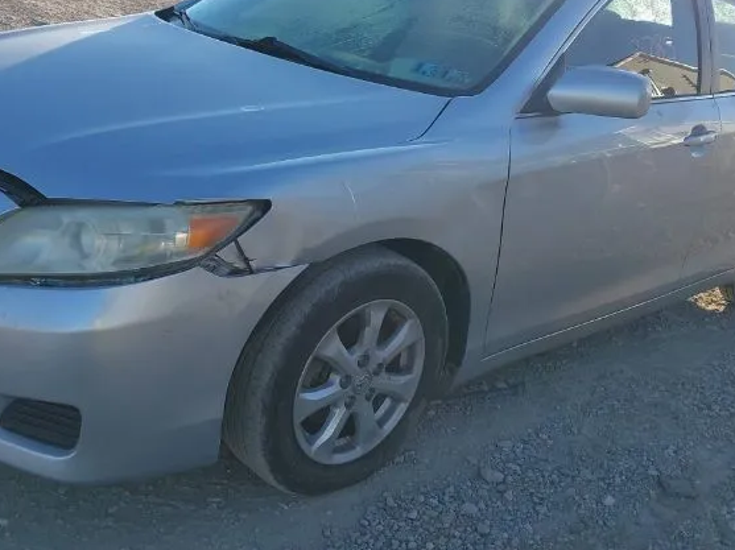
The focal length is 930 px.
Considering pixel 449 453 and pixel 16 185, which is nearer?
pixel 16 185

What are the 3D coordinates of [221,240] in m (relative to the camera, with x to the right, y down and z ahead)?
(-0.35, -0.08, 2.23)

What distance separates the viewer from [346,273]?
2.51 m

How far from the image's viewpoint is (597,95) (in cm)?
288

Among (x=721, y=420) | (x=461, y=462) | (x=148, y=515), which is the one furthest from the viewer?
(x=721, y=420)

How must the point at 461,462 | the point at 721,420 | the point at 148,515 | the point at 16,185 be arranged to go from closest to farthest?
the point at 16,185, the point at 148,515, the point at 461,462, the point at 721,420

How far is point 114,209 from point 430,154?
95cm

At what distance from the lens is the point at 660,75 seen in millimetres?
3561

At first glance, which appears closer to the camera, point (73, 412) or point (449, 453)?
point (73, 412)

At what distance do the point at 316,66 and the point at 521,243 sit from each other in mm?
887

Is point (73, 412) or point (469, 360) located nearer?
point (73, 412)

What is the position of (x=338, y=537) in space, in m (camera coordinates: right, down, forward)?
(-0.08, 0.74, 2.66)

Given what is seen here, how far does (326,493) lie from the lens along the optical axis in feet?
9.19

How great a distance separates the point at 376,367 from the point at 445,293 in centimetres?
37

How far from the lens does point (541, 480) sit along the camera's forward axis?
10.1ft

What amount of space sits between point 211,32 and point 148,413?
67.5 inches

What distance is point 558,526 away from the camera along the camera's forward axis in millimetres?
2860

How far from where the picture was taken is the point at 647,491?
10.2 feet

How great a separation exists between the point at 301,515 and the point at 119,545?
530 millimetres

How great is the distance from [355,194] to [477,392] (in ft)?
4.52

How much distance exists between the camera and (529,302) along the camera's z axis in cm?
318

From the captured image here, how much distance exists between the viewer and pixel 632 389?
378 cm

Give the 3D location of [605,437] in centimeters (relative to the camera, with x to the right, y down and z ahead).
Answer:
(85, 58, 340)
